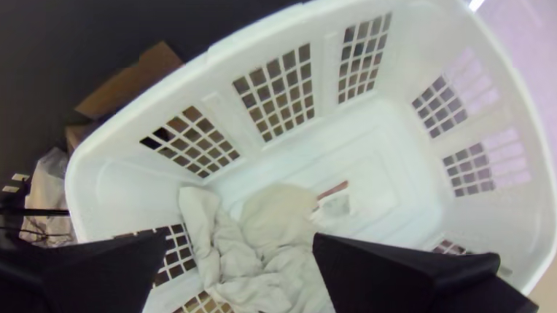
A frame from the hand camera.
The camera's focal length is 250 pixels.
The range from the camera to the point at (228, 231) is 16.6 inches.
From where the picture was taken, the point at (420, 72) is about 13.6 inches away.
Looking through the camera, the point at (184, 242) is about 14.3 inches away.
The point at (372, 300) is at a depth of 2.6 inches.
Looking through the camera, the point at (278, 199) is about 17.6 inches away.
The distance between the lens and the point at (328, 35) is 10.1 inches.
